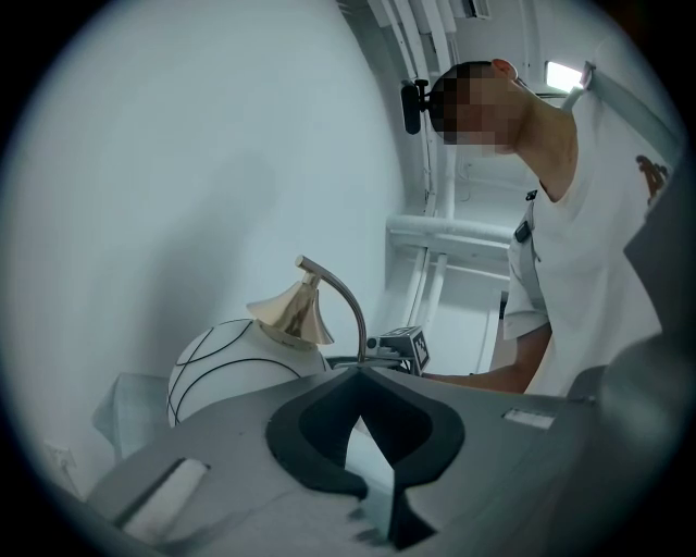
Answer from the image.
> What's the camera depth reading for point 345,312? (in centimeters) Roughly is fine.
103 centimetres
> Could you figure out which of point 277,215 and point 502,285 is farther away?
Point 502,285
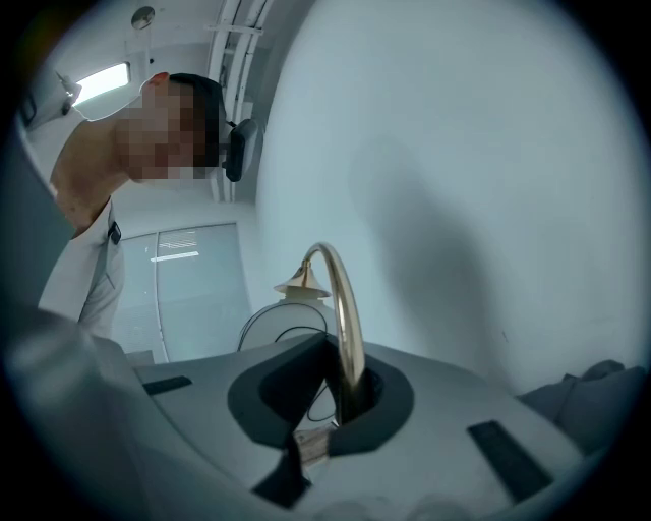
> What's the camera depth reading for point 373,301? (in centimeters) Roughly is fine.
41 centimetres
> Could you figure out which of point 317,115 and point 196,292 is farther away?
Point 196,292
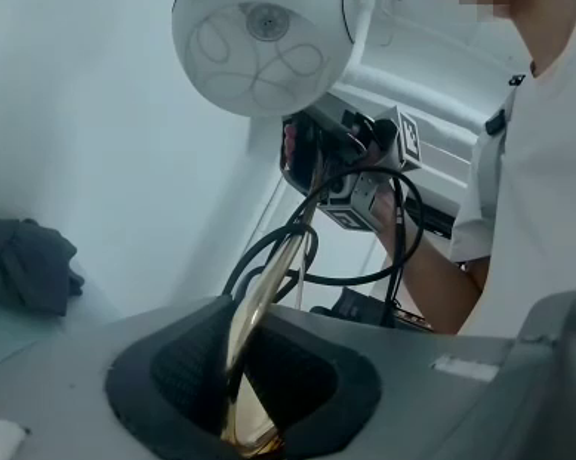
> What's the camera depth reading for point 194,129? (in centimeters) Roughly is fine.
80 centimetres
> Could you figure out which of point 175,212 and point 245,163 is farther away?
Point 245,163
